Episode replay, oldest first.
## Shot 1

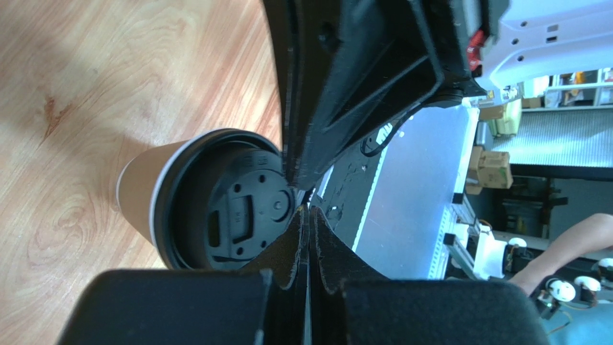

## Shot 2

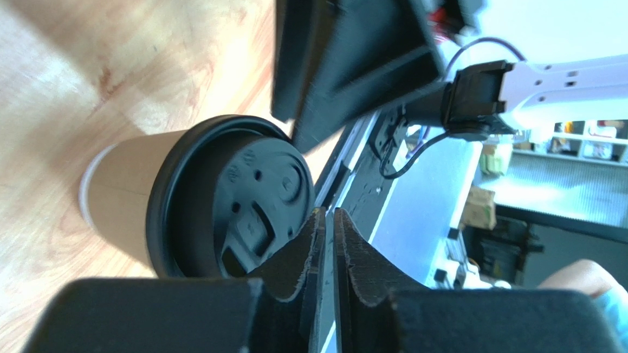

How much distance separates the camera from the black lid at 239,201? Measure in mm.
It's roughly 141 mm from the lens.
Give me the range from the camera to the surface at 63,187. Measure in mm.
Maybe 185 mm.
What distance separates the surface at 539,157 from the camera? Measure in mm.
Estimated at 4121 mm.
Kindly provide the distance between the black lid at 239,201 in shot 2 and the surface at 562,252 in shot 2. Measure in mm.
About 4734 mm.
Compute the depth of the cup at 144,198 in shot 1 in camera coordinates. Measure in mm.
The cup at 144,198 in shot 1 sits about 154 mm away.
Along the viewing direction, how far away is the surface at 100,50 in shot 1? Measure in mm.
Its depth is about 200 mm.
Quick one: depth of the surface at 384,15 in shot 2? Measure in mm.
The depth is 139 mm.
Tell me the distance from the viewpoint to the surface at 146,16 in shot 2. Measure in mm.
About 202 mm.
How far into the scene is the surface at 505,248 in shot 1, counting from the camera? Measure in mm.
It's about 907 mm away.
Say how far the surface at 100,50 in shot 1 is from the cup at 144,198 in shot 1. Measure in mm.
It's about 116 mm.
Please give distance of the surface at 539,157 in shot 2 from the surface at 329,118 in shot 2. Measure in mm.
Around 4815 mm, point to point.
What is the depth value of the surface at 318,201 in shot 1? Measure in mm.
Somewhere near 379 mm.
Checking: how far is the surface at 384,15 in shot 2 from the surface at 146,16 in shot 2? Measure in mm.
Straight line: 142 mm.
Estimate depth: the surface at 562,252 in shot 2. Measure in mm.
Depth: 3825 mm.
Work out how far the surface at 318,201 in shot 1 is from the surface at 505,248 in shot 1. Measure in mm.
roughly 793 mm
